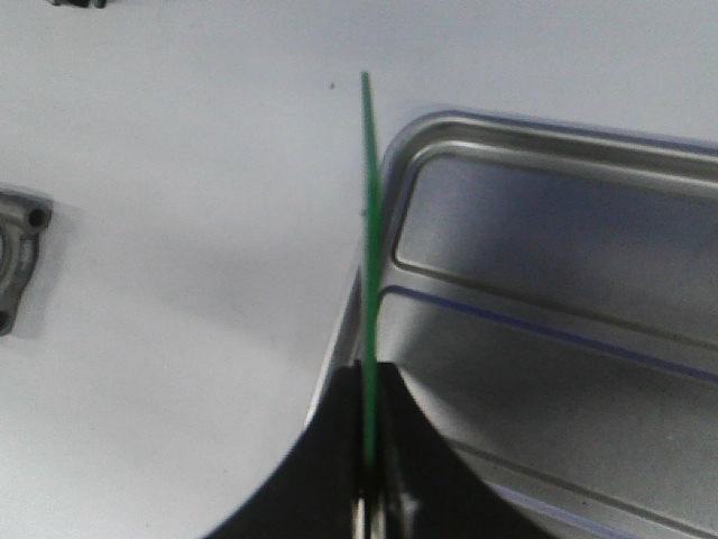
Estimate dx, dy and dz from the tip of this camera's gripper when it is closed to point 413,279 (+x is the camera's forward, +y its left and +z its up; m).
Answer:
(0.052, -0.015, 0.025)

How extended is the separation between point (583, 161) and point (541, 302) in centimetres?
4.2

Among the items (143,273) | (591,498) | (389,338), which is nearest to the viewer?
(591,498)

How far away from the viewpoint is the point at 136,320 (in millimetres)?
201

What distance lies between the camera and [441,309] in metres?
0.16

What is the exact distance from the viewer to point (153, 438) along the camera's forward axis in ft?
0.62

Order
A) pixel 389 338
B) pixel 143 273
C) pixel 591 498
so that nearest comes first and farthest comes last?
pixel 591 498 → pixel 389 338 → pixel 143 273

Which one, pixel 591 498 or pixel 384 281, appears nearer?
pixel 591 498

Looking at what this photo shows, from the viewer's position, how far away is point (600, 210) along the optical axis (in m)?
0.16

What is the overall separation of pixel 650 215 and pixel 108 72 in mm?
206

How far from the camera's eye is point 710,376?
140 mm

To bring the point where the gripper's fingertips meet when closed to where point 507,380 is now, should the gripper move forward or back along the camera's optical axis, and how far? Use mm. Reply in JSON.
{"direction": "forward", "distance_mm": 38}

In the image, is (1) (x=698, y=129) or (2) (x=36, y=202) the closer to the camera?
(1) (x=698, y=129)

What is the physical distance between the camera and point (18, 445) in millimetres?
206

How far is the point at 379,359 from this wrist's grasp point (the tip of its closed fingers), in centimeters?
4.9

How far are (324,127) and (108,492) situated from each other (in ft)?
0.48

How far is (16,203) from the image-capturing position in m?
0.21

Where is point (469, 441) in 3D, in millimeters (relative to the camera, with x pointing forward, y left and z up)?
(155, -32, -51)

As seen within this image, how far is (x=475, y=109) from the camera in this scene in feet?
0.58

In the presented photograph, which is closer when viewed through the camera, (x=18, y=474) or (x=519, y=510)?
(x=519, y=510)

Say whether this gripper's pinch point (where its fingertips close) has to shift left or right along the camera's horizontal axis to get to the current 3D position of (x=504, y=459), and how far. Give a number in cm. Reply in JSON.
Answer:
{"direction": "right", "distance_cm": 3.7}

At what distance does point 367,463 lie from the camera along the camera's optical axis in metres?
0.10

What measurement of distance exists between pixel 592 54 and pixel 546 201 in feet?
0.16

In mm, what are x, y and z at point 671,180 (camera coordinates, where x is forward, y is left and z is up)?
(151, -86, 21)

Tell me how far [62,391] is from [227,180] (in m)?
0.10

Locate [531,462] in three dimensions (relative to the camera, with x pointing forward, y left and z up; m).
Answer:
(0.149, -0.047, -0.055)
